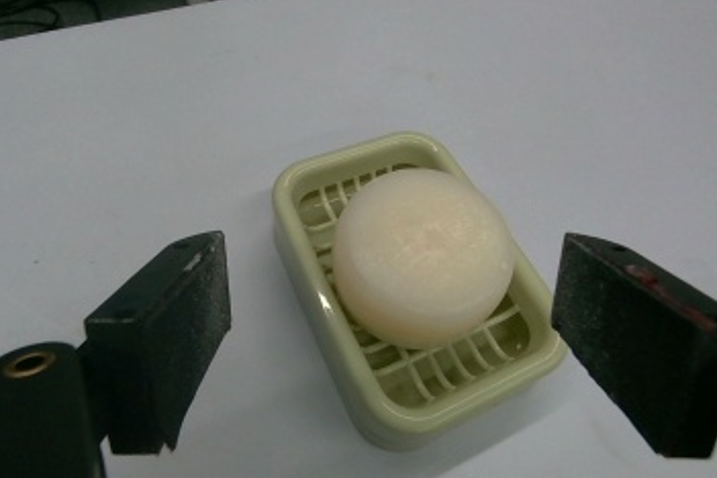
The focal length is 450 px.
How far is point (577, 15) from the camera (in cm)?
33.3
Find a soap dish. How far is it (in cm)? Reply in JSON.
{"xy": [413, 391], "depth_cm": 15.9}
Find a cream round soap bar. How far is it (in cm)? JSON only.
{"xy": [423, 252], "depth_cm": 15.3}
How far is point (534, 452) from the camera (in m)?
0.17
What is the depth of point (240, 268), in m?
0.20
